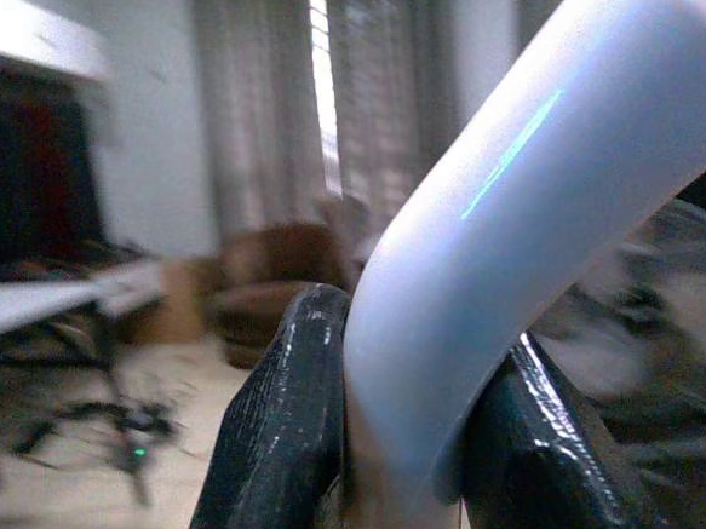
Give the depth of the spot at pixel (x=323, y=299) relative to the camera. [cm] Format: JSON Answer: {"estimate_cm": 7.5}
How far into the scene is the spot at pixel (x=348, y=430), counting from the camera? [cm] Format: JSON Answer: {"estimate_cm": 6.9}
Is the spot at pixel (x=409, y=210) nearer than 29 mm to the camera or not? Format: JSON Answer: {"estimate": false}
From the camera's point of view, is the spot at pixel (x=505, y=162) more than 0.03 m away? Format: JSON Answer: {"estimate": true}
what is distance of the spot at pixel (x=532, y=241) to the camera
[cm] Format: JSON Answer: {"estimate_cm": 6.1}
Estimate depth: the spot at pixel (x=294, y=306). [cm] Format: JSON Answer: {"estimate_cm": 7.4}
